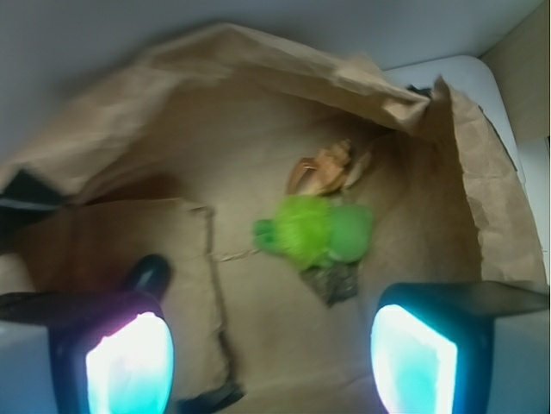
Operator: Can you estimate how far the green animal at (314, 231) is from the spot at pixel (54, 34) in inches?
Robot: 6.1 inches.
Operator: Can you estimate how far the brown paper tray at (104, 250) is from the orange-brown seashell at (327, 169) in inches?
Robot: 6.7 inches.
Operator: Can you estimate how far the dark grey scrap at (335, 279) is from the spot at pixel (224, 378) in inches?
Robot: 4.2 inches.
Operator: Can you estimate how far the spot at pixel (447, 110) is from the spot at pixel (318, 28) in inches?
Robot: 3.3 inches.
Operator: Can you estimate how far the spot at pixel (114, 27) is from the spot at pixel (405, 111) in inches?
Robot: 4.8 inches.
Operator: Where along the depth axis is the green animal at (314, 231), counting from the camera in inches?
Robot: 6.7 inches.
